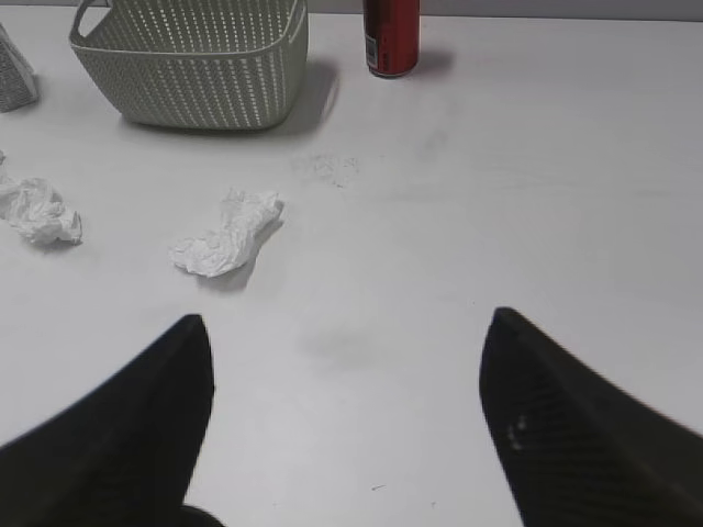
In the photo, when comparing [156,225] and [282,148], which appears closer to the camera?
[156,225]

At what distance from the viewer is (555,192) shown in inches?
17.12

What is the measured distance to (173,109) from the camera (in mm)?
494

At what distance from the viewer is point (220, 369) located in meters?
0.354

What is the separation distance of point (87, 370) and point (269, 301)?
5.01 inches

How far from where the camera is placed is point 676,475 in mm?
63

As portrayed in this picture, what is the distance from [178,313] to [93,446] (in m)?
0.329

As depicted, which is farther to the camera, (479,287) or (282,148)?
(282,148)

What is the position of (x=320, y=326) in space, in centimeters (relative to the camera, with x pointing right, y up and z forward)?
(-2.3, -5.7, 37.0)

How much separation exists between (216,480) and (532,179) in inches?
12.76

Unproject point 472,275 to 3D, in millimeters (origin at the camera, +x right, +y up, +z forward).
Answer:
(86, -23, 388)

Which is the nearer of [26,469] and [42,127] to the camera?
[26,469]

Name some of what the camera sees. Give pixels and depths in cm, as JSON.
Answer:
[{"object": "basket", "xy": [199, 75], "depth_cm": 45.6}]

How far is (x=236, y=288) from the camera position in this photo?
1.303 feet

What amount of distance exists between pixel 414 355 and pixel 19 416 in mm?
254

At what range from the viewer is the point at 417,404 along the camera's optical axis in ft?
1.079

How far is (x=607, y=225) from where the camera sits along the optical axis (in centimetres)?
40.9

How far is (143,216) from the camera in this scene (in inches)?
17.85
